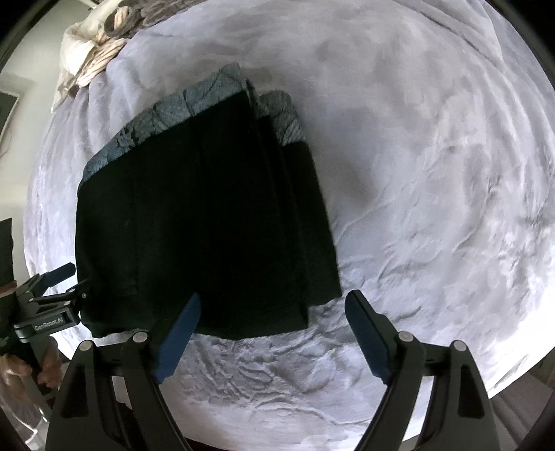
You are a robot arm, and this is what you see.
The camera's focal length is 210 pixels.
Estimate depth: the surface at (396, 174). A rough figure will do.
approximately 130 mm
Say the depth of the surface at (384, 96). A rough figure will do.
approximately 133 mm
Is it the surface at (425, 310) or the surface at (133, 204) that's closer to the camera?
the surface at (425, 310)
